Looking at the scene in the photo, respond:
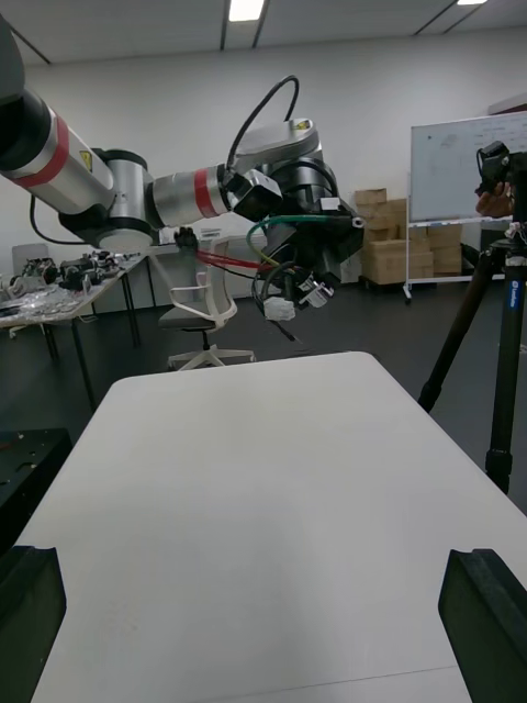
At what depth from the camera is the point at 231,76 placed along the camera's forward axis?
14.702 feet

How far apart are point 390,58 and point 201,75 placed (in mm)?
1989

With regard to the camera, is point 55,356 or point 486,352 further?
point 55,356

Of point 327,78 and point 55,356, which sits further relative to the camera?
point 327,78

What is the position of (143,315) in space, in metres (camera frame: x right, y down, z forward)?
(-1.257, -0.406, 4.757)

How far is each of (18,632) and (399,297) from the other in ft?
16.37

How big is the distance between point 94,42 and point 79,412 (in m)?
3.63

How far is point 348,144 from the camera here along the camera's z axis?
468.9 cm

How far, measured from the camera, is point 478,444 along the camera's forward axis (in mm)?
2095

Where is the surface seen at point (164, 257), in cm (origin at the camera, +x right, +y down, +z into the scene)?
(-104.7, -106.8, 484.6)

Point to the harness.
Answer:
(288, 287)

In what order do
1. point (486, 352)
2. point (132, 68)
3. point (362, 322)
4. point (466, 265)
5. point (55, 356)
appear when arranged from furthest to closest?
1. point (466, 265)
2. point (132, 68)
3. point (362, 322)
4. point (55, 356)
5. point (486, 352)

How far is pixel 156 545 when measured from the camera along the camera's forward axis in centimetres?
59.2

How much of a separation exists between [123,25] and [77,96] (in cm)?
97.3

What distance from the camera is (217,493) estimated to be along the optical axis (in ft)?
2.26

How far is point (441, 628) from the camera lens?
1.460 feet

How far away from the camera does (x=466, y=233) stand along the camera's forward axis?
5.04m

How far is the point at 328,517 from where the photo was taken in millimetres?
615
